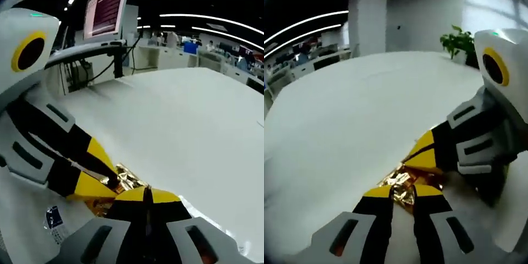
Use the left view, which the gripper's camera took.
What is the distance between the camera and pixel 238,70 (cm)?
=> Close to 140.7 cm.
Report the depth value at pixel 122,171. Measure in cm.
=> About 13.8 cm from the camera.
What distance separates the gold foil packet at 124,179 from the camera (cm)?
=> It's about 13.0 cm away.
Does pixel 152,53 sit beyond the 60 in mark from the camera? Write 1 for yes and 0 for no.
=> 1
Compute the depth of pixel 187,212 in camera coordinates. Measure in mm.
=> Roughly 61 mm from the viewpoint.
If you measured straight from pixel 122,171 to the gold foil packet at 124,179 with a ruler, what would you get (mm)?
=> Roughly 11 mm in a straight line.
